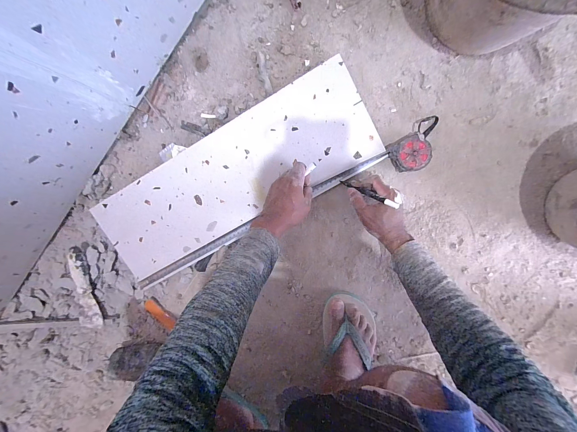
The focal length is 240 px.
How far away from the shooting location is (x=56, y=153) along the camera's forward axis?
1.419ft

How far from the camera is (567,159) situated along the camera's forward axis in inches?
18.38

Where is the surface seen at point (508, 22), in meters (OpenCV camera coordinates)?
(0.310, -0.273, 0.344)

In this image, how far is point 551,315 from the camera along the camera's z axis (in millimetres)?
503

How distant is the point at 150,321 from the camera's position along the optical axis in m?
0.596

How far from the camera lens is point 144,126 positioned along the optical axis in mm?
531

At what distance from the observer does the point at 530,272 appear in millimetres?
496

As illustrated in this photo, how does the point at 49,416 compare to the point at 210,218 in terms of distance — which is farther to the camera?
the point at 49,416

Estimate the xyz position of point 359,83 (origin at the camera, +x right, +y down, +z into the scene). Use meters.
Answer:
(0.140, -0.262, 0.482)

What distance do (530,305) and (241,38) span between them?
0.807 meters

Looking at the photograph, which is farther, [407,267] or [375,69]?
[375,69]

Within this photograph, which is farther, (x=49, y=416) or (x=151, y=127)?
(x=49, y=416)

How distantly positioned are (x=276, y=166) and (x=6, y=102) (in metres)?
0.393

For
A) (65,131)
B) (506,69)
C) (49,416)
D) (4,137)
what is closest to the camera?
(4,137)

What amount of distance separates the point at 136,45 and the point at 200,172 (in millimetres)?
234

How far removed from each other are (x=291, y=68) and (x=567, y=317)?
0.763 meters

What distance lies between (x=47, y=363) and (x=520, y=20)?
3.779 ft

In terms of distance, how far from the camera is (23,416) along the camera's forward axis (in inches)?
25.08

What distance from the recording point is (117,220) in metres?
0.528

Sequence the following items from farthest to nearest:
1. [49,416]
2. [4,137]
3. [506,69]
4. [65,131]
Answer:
[49,416] > [506,69] > [65,131] > [4,137]

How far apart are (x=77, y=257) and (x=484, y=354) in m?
0.751

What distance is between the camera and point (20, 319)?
23.97 inches

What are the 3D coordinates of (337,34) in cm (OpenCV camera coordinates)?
(9.6, -35.5, 47.7)
